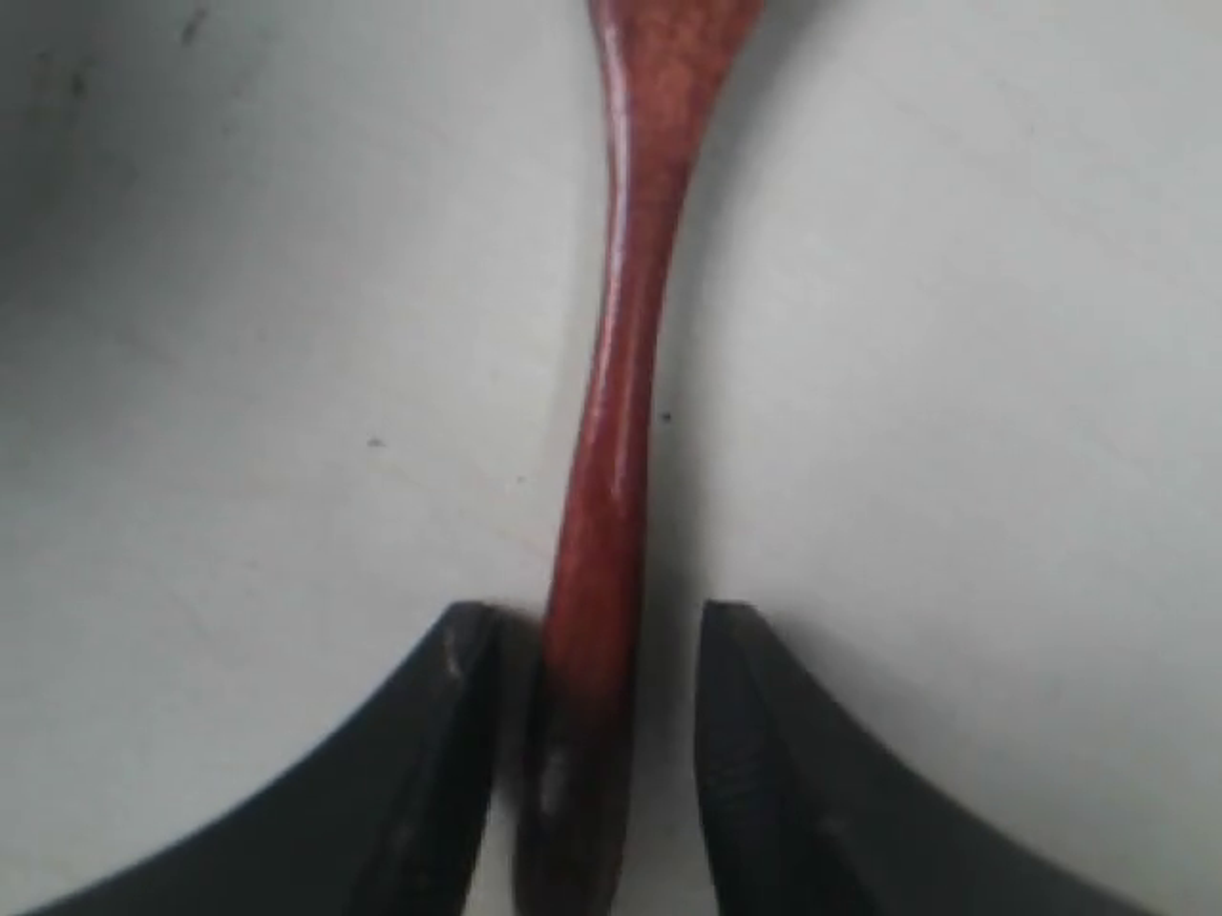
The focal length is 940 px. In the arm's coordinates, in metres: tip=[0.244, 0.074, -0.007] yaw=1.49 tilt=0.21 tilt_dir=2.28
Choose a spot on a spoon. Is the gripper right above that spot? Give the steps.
Spoon: at (669, 52)
Where the gripper would land: (604, 669)
Offset right in the image ≈ 0.007 m
Offset up in the image ≈ 0.075 m
Image right, in the arm's axes = (cos(yaw), sin(yaw)) = (cos(1.49), sin(1.49)) = (0.081, 0.997)
Image up, in the arm's axes = (-sin(yaw), cos(yaw)) = (-0.997, 0.081)
Move = offset right × image right + offset up × image up = 0.007 × (0.081, 0.997) + 0.075 × (-0.997, 0.081) = (-0.074, 0.013) m
Target = tip + move = (0.244, 0.074) + (-0.074, 0.013) = (0.170, 0.087) m
Distance to move = √((-0.074)² + 0.013²) = 0.075 m
Lined up (within 0.02 m)? 0.075 ≥ 0.02, so no
